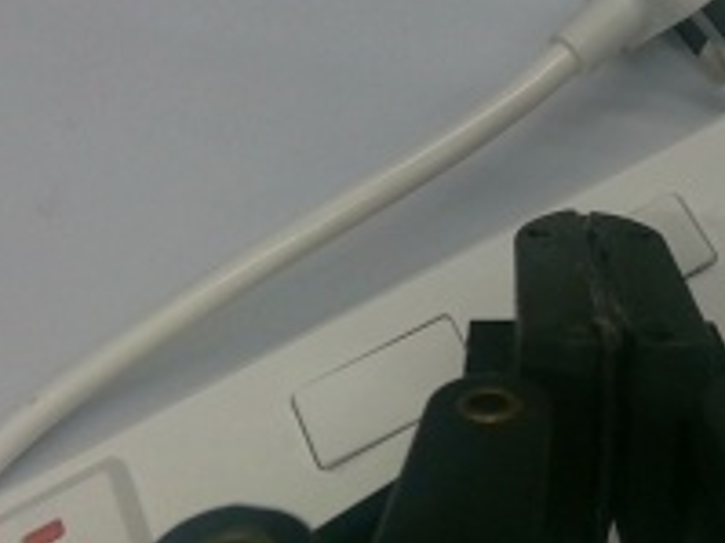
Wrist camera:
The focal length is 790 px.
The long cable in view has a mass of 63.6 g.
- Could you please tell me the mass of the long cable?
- The long cable has a mass of 63.6 g.
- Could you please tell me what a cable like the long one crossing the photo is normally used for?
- Carrying power or signals
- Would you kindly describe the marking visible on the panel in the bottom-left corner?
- A small red bar
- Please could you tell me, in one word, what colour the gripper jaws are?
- Black
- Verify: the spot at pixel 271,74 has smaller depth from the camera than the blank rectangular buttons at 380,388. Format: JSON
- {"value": false}
